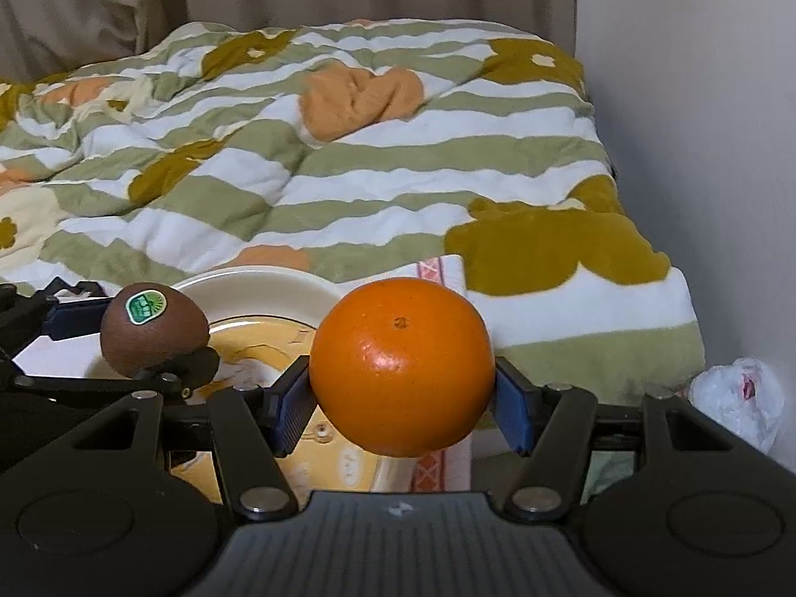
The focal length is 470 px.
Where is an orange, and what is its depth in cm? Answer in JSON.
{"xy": [400, 356], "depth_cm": 11.1}
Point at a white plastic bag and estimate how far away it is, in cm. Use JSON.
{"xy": [739, 395], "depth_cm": 45.8}
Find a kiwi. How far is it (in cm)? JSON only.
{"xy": [152, 323], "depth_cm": 19.6}
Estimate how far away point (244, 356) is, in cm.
26.5
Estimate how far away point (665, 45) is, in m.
0.65
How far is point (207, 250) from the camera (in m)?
0.58
